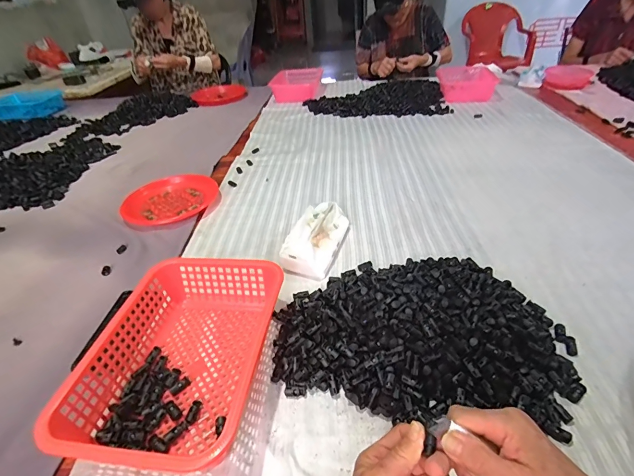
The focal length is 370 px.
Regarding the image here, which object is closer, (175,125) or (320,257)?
(320,257)

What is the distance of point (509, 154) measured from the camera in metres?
0.970

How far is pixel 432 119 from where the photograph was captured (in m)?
1.219

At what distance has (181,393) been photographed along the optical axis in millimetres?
485

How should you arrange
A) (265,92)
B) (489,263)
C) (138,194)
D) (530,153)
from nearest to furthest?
(489,263)
(138,194)
(530,153)
(265,92)

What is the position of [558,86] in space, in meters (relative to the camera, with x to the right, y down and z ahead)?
(0.926, -0.579, 1.402)

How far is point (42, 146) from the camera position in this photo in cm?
128.4

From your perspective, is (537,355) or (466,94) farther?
(466,94)

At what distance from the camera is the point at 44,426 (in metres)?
0.383

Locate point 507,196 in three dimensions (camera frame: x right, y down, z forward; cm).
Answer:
(41.9, -9.0, 80.1)

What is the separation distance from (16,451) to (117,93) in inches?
67.40

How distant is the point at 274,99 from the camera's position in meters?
1.481

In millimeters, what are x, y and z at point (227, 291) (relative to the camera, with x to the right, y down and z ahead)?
(-145, 86, 595)

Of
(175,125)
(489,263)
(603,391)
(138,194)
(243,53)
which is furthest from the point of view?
(243,53)

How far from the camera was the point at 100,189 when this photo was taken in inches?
38.58

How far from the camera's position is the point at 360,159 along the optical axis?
1.002 meters

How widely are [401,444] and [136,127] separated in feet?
4.662

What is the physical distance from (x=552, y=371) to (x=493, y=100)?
1.130m

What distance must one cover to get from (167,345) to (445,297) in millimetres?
420

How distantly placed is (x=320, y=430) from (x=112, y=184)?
2.883 feet

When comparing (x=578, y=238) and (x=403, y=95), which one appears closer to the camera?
(x=578, y=238)

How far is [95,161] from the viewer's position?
3.769 ft

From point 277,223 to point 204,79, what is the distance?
1.237 m
